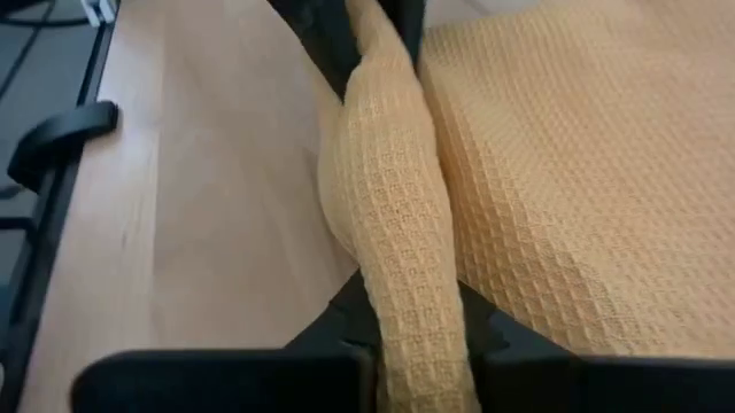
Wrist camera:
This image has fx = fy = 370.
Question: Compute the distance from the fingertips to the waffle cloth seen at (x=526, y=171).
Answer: 5.2 cm

